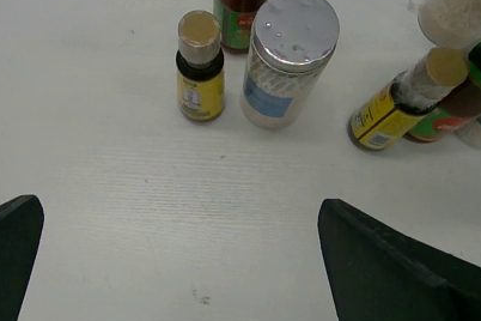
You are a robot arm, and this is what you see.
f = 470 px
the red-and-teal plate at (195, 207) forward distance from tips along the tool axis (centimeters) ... can't see any red-and-teal plate
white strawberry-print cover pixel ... no white strawberry-print cover in view
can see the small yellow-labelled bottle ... yep
